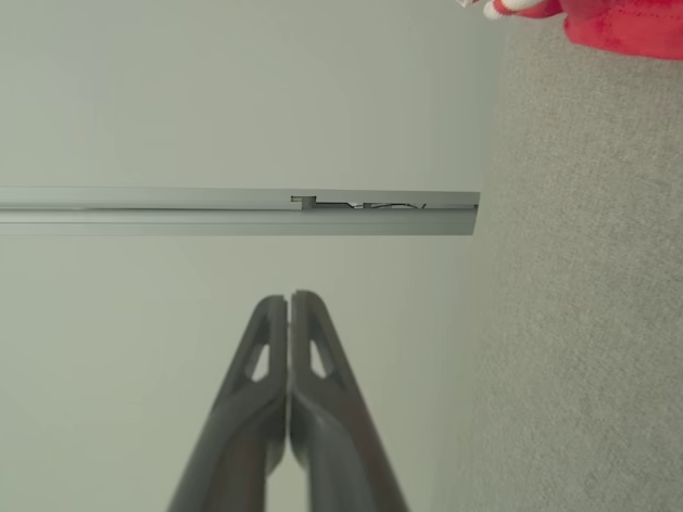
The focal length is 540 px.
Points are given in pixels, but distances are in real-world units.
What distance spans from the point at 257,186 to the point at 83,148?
24.2 cm

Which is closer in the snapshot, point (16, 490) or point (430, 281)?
point (430, 281)

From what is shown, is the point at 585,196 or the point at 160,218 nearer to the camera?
the point at 585,196

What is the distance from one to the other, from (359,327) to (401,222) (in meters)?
0.18

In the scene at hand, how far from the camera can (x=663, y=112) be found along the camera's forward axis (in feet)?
0.68

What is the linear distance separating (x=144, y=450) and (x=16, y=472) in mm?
255

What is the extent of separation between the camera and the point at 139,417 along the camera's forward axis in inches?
34.59

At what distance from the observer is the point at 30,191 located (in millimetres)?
704

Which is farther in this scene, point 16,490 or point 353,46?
point 16,490

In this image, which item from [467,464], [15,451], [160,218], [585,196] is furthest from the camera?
[15,451]

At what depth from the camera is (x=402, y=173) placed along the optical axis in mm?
738

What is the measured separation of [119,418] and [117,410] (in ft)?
0.05

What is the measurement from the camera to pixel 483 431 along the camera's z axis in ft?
1.24

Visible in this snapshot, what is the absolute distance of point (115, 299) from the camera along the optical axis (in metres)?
0.79

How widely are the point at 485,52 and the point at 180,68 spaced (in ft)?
1.25

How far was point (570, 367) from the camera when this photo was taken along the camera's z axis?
0.872 feet

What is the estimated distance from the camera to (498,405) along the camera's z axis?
35.1 cm

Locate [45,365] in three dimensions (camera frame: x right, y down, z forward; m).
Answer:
(-0.490, 0.180, 0.826)

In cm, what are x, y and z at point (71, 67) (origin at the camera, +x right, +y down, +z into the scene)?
(-34.6, -24.1, 64.2)

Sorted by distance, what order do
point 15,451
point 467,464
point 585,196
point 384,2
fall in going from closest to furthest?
1. point 585,196
2. point 467,464
3. point 384,2
4. point 15,451

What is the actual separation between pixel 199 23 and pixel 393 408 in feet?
2.14

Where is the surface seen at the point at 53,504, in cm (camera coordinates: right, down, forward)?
(-55.0, 47.6, 95.2)

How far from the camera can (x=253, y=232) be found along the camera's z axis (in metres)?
0.76
